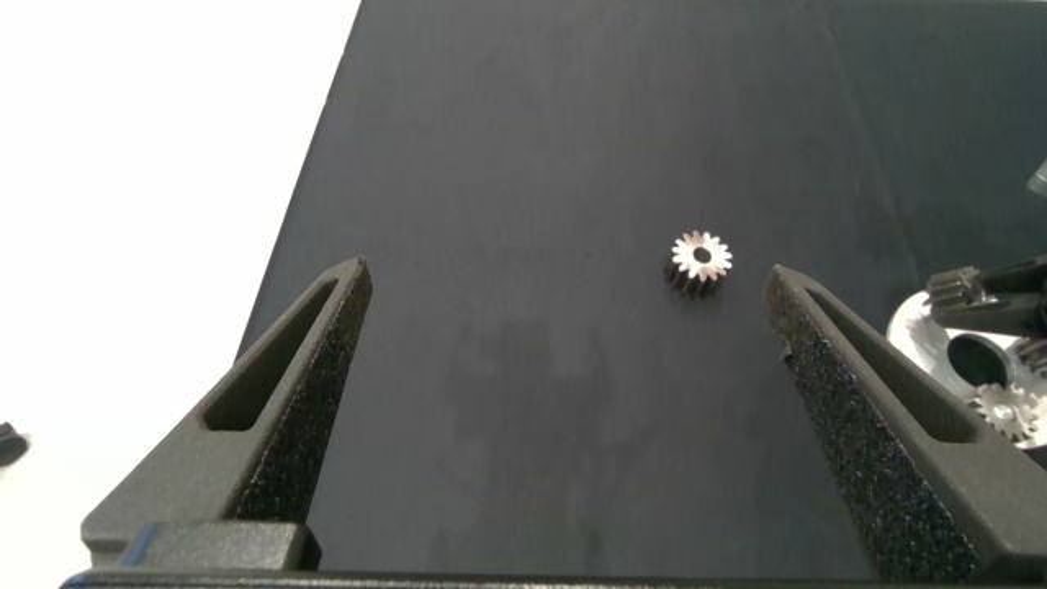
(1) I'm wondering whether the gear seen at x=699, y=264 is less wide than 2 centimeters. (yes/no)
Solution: No.
